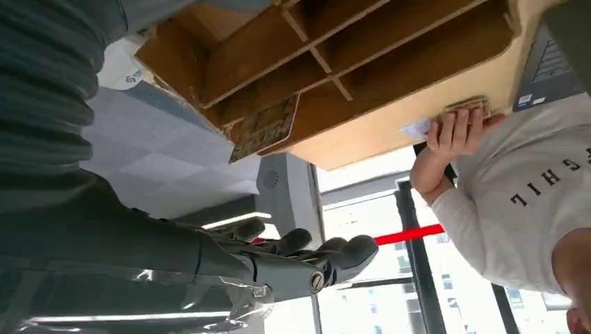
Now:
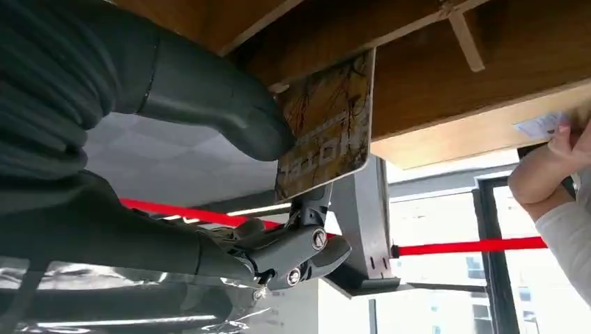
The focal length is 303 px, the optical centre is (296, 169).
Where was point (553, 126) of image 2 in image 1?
[426, 128]
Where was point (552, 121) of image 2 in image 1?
[425, 124]
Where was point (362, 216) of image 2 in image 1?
[299, 220]
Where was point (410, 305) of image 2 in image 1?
[351, 306]
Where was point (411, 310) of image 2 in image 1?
[352, 310]
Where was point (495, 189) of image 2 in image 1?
[412, 190]
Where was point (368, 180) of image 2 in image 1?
[301, 187]
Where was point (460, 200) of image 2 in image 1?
[385, 202]
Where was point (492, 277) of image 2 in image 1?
[416, 267]
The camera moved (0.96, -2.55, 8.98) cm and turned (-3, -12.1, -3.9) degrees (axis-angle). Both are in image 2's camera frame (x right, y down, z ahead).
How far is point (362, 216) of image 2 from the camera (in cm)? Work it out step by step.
Match in image 1: (299, 220)
Lens distortion: small
With the camera's turn undone = (299, 220) rotated by (3, 12.1, 3.9) degrees = (361, 207)
Parallax in y = 207 − 216 = -9 px, too small to triangulate
Estimated depth ≈ 129.6 cm
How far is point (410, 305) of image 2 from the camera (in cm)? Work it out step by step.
Match in image 1: (351, 306)
Lens distortion: small
With the camera's turn undone = (351, 306) rotated by (3, 12.1, 3.9) degrees = (409, 300)
Parallax in y = 300 − 305 = -5 px, too small to triangulate
Estimated depth ≈ 360.0 cm
